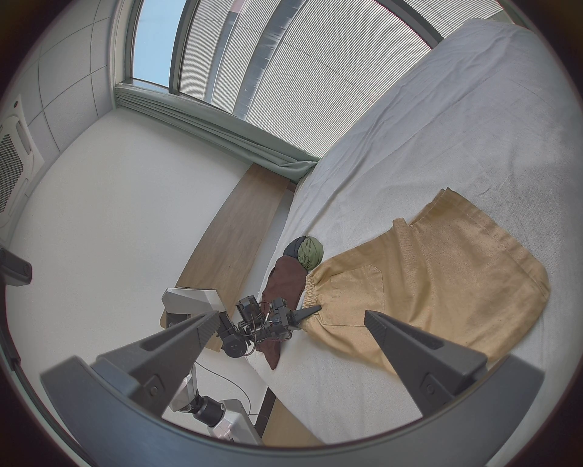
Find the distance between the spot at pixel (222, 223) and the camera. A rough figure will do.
Around 42in.
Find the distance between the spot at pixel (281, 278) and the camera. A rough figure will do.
Around 24in.
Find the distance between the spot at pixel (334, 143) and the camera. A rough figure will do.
Around 43in.
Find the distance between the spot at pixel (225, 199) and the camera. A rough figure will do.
Around 46in.
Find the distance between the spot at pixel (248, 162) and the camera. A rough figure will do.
Around 55in.
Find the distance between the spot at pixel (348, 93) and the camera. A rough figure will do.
Around 32in.
